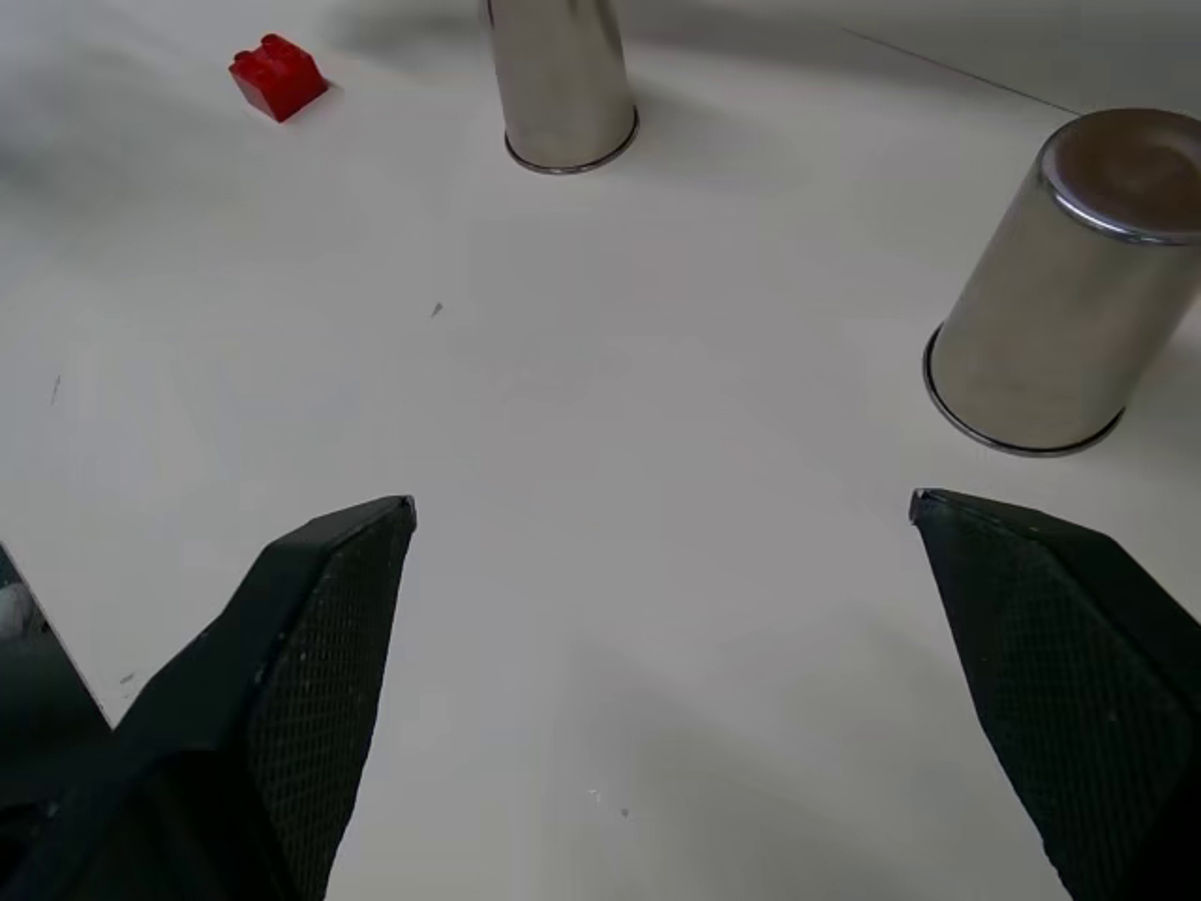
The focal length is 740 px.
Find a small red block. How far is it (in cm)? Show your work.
Position in the image: (276, 76)
Edges: (247, 95), (308, 55)
Size in pixels = sqrt((308 - 247)^2 + (95 - 55)^2) = 73 px
True size: about 3.6 cm
Distance from the camera = focal length * true size / size in pixels = 740 * 3.6 / 73 = 36.5 cm
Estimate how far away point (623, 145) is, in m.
0.32
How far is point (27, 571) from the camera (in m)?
0.25
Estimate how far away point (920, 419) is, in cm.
23.3
